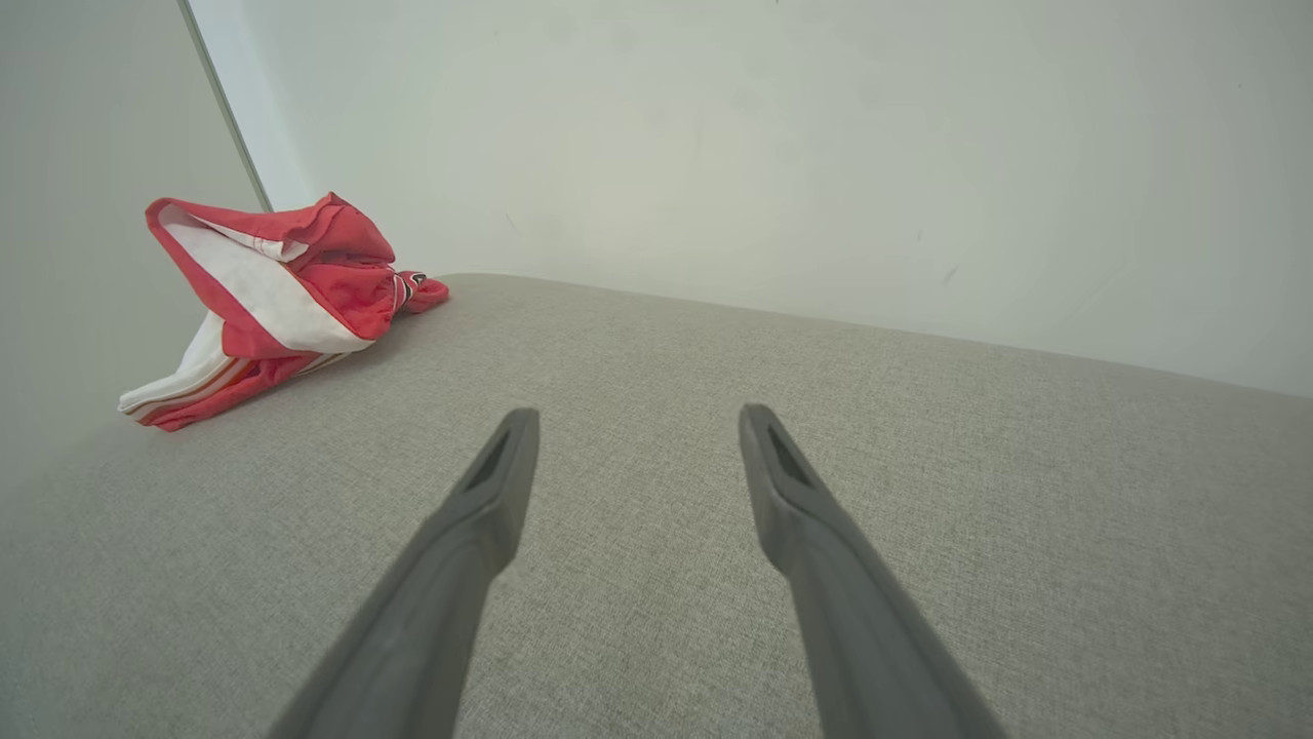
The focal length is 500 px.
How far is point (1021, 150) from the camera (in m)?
0.421
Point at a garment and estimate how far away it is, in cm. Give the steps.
Location: (272, 298)
Edge pixels: (220, 208), (295, 375)
Size in pixels = √((295 − 220)² + (375 − 208)²) = 183 px
Real size ≈ 12.6 cm
Distance = focal length × real size ÷ size in pixels = 500 × 12.6 ÷ 183 = 34.4 cm
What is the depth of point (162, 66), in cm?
74.7
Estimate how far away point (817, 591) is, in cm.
7.1
